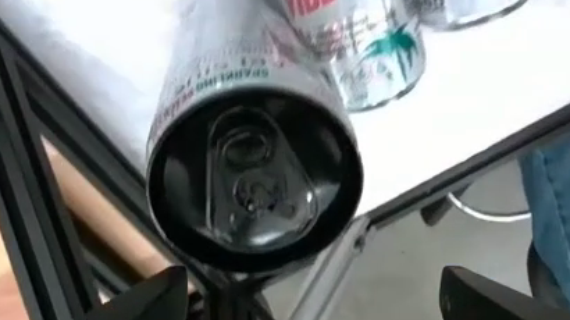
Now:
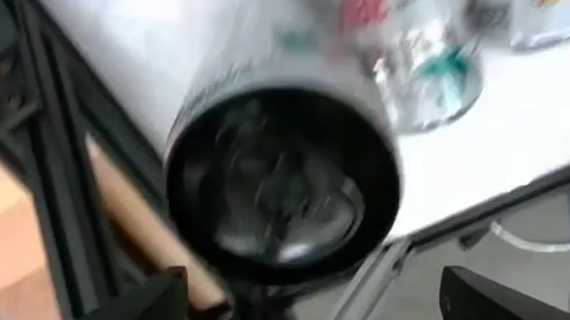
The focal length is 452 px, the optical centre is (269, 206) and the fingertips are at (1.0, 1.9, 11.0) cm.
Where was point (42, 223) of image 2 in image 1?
[3, 227]
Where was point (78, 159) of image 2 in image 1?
[35, 159]
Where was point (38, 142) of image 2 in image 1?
out of view
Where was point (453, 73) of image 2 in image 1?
[399, 50]
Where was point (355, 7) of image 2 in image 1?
out of view
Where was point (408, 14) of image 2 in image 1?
out of view
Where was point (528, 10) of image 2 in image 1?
out of view
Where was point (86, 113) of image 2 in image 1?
[39, 112]
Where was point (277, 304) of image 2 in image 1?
[246, 288]
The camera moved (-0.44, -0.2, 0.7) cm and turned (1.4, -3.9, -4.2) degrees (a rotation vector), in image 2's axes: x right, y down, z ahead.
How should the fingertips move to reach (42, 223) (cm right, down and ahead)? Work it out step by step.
Match in image 1: (3, 227)
Lens distortion: small
Without the rotation = (3, 227) rotated by (-1.4, 3.9, 4.2) degrees = (41, 219)
Shift in y = 219 − 223 = -4 px, too small to triangulate
Depth by eye ≈ 18.7 cm
Right of the camera = (x − centre x) × depth / focal length = (42 − 269) × 18.7 / 452 = -9.4 cm
Down from the camera = (y − centre y) × depth / focal length = (223 − 206) × 18.7 / 452 = 0.7 cm
Offset = (right, down, depth) − fingertips = (-9.4, 0.7, 18.7) − (1.0, 1.9, 11.0) = (-10.4, -1.2, 7.7) cm
Is that point where the fingertips would close? no
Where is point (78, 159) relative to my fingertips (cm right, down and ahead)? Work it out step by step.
Match in image 1: (35, 159)
Lens distortion: small
Without the rotation = (35, 159) rotated by (-1.4, 3.9, 4.2) degrees = (77, 156)
Shift in y = 156 − 159 = -3 px, too small to triangulate
Depth by eye ≈ 19.6 cm
Right of the camera = (x − centre x) × depth / focal length = (78 − 269) × 19.6 / 452 = -8.3 cm
Down from the camera = (y − centre y) × depth / focal length = (159 − 206) × 19.6 / 452 = -2.0 cm
Offset = (right, down, depth) − fingertips = (-8.3, -2.0, 19.6) − (1.0, 1.9, 11.0) = (-9.3, -3.9, 8.6) cm
Is that point where the fingertips would close? no
